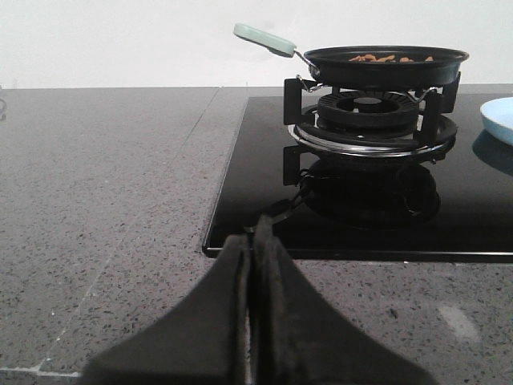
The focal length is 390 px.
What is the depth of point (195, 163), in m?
0.398
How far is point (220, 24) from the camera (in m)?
0.676
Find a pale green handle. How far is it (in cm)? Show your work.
Position in the image: (264, 38)
Edge pixels: (233, 29), (295, 52)
Span in pixels = sqrt((295 - 233)^2 + (52 - 29)^2) = 66 px
Physical span ≈ 6.5 cm
Depth = focal length * physical span / span in pixels = 390 * 6.5 / 66 = 38.4 cm
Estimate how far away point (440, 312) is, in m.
0.206
